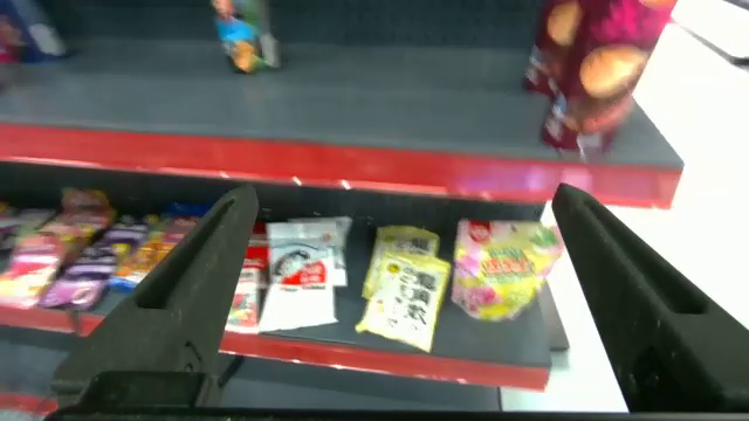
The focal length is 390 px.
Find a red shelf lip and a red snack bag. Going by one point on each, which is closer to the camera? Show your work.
Red shelf lip: at (253, 159), depth ~ 38.7 cm
Red snack bag: at (623, 23), depth ~ 28.1 cm
Depths: 28.1 < 38.7
Answer: red snack bag
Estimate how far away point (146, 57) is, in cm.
58.1
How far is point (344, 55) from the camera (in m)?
0.577
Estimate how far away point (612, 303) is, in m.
0.094
